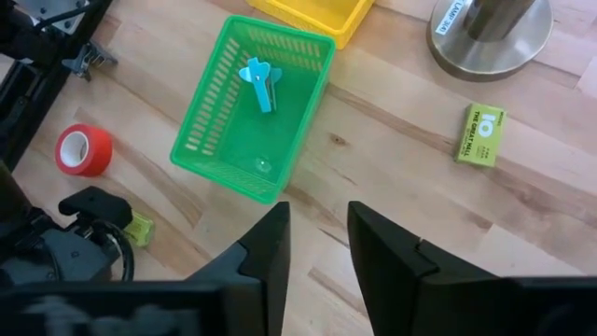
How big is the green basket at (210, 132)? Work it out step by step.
True size: about 15.3 cm
Opposite edges: (222, 185), (285, 26)
Apparent size = sqrt((285 - 222)^2 + (185 - 26)^2) = 171 px
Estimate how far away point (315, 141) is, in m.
0.312
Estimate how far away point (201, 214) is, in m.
0.334
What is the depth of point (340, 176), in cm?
30.1
